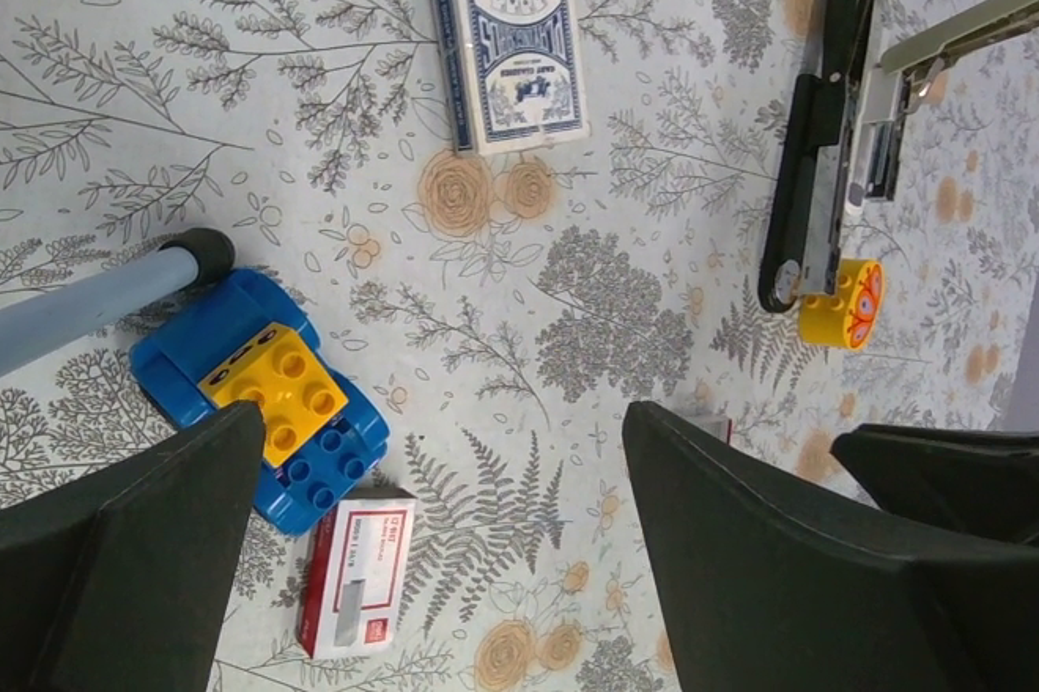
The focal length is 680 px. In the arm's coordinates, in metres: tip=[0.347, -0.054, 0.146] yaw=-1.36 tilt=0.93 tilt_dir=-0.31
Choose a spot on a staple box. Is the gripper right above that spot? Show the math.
Staple box: pixel (362, 535)
Spot straight below the gripper: (316, 360)
Offset right in the picture: about 0.038 m
Offset up in the picture: about -0.082 m
Picture right, in the arm's axes = (cos(yaw), sin(yaw)) = (cos(-1.36), sin(-1.36)) = (0.209, -0.978)
Picture up, in the arm's axes = (-sin(yaw), cos(yaw)) = (0.978, 0.209)
Move = offset right * picture right + offset up * picture up = 0.038 * (0.209, -0.978) + (-0.082) * (0.978, 0.209) = (-0.072, -0.054) m
Goal = tip + move = (0.347, -0.054) + (-0.072, -0.054) = (0.275, -0.108) m
Distance to move = sqrt((-0.072)^2 + (-0.054)^2) = 0.090 m
Lined up (within 0.02 m)? 0.090 >= 0.02, so no
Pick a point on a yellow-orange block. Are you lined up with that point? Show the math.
Yellow-orange block: pixel (274, 376)
Spot straight below the gripper: (316, 360)
Offset right in the picture: about -0.012 m
Offset up in the picture: about -0.005 m
Picture right, in the arm's axes = (cos(yaw), sin(yaw)) = (cos(-1.36), sin(-1.36)) = (0.209, -0.978)
Picture up, in the arm's axes = (-sin(yaw), cos(yaw)) = (0.978, 0.209)
Move = offset right * picture right + offset up * picture up = -0.012 * (0.209, -0.978) + (-0.005) * (0.978, 0.209) = (-0.007, 0.011) m
Goal = tip + move = (0.347, -0.054) + (-0.007, 0.011) = (0.340, -0.043) m
Distance to move = sqrt((-0.007)^2 + 0.011^2) = 0.013 m
Lined up (within 0.02 m)? 0.013 < 0.02, so yes
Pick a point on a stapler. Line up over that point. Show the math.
Stapler: pixel (854, 101)
Spot straight below the gripper: (316, 360)
Offset right in the picture: about 0.366 m
Offset up in the picture: about 0.128 m
Picture right, in the arm's axes = (cos(yaw), sin(yaw)) = (cos(-1.36), sin(-1.36)) = (0.209, -0.978)
Picture up, in the arm's axes = (-sin(yaw), cos(yaw)) = (0.978, 0.209)
Move = offset right * picture right + offset up * picture up = 0.366 * (0.209, -0.978) + 0.128 * (0.978, 0.209) = (0.202, -0.331) m
Goal = tip + move = (0.347, -0.054) + (0.202, -0.331) = (0.549, -0.385) m
Distance to move = sqrt(0.202^2 + (-0.331)^2) = 0.388 m
Lined up to begin with (within 0.02 m)? 0.388 >= 0.02, so no
